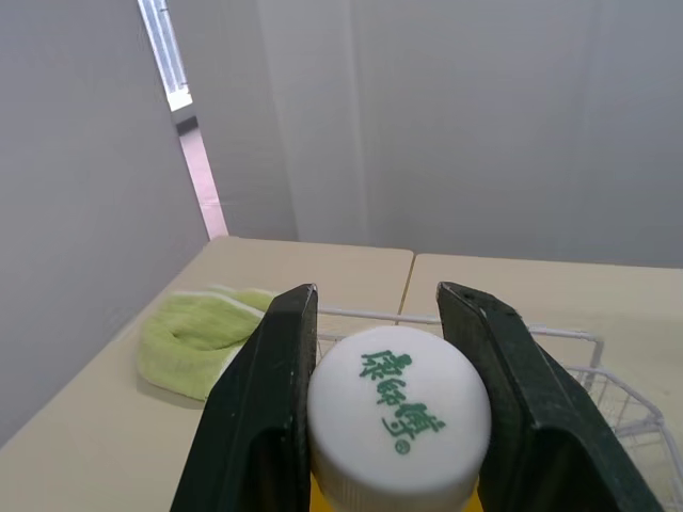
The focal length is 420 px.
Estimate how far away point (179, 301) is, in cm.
54.4
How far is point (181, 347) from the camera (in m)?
0.48
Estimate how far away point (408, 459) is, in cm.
6.2
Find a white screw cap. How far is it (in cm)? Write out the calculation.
Position in the image: (399, 413)
Edge pixels: (308, 419), (490, 419)
Span in the image = 490 - 308 = 182 px
True span ≈ 2.9 cm
Distance = focal length · true span / span in the image = 420 · 2.9 / 182 = 6.7 cm
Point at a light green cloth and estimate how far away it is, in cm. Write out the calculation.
Position in the image: (190, 340)
Edge pixels: (157, 385), (224, 290)
Span in the image = √((224 - 157)² + (385 - 290)²) = 116 px
True span ≈ 13.5 cm
Distance = focal length · true span / span in the image = 420 · 13.5 / 116 = 48.9 cm
